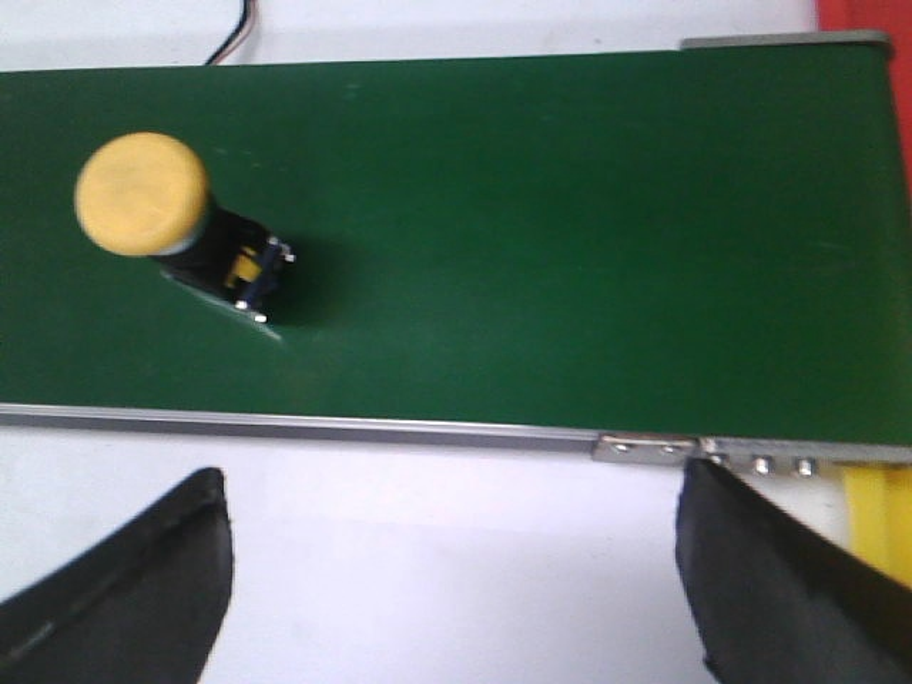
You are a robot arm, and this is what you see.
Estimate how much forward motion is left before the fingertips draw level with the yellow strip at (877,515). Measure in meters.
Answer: Close to 0.122 m.
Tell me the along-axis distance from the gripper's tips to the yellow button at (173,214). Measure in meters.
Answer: That'd be 0.092 m.
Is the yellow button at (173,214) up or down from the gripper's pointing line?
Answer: Move the gripper up.
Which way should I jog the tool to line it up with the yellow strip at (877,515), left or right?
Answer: Right!
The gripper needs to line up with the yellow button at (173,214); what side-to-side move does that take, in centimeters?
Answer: 7.9 cm to the left, roughly.
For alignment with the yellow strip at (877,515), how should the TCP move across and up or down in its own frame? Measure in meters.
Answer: Shift 0.152 m to the right and 0.086 m down.
